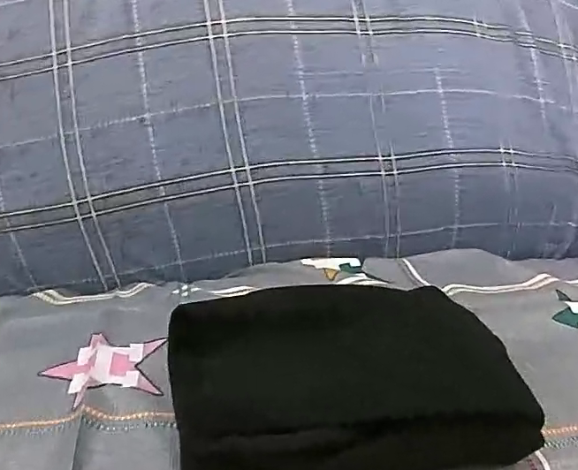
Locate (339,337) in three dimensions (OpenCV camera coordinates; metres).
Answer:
(0.031, 0.061, 0.324)

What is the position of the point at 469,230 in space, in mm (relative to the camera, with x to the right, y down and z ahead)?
(213, -14, 621)

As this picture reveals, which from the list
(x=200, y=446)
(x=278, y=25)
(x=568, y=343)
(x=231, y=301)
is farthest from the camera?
(x=278, y=25)

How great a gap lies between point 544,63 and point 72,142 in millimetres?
568

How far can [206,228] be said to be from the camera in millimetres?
549

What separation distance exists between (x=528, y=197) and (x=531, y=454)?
39.5 centimetres

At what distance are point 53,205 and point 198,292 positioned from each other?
17.0cm

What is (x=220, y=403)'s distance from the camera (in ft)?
0.902

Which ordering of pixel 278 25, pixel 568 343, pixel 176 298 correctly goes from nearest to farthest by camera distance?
pixel 568 343 → pixel 176 298 → pixel 278 25

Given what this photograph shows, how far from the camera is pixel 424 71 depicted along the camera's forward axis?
58.7cm

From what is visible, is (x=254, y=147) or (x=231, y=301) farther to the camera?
(x=254, y=147)

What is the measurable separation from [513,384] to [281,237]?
32.0cm

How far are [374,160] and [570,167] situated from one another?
28.2cm

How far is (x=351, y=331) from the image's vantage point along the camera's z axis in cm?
33.1

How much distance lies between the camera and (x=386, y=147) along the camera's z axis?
0.581m

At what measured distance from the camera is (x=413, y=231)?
60.6cm

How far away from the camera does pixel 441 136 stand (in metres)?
0.593

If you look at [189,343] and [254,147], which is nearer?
[189,343]

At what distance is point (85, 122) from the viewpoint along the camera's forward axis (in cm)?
50.3

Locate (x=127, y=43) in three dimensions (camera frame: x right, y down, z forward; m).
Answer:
(-0.151, -0.200, 0.510)

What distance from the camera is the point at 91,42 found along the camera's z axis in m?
0.501

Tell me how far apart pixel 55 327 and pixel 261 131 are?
0.908 feet
